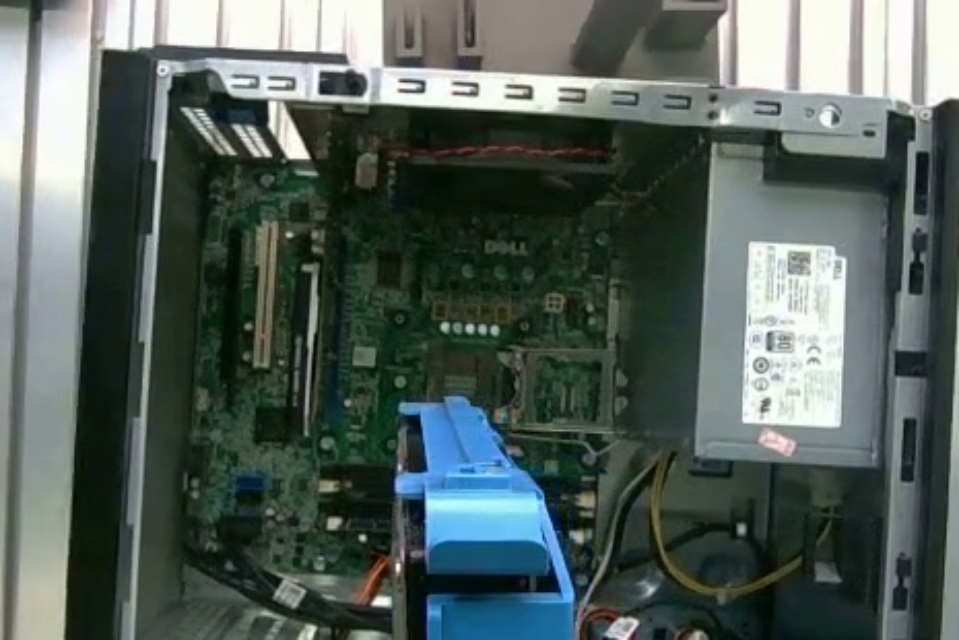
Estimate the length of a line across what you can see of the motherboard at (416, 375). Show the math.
Physical size ≈ 24.6 cm
Endpoints: (197, 362), (617, 388)
Size in pixels = sqrt((617 - 197)^2 + (388 - 362)^2) = 421 px
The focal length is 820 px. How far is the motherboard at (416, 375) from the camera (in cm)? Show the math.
Depth = focal length * physical size / size in pixels = 820 * 24.6 / 421 = 47.9 cm
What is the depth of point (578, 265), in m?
0.490
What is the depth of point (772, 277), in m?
0.349
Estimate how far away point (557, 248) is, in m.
0.490
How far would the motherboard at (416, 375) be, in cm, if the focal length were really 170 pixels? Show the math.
Depth = focal length * physical size / size in pixels = 170 * 24.6 / 421 = 9.9 cm
